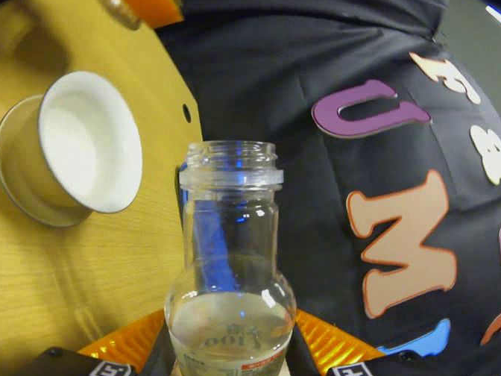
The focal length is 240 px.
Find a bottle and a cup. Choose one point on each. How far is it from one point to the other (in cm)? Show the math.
Bottle: at (229, 302), depth ≈ 9.0 cm
Cup: at (67, 154), depth ≈ 11.1 cm
Difference in the image plane ≈ 12.4 cm
Depth difference = 11.1 - 9.0 = 2.1 cm
Distance = √(difference in the image plane² + depth difference²) = √(12.4² + 2.1²) = 12.6 cm
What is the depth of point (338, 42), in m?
0.645
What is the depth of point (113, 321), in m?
0.173
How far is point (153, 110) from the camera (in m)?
0.410
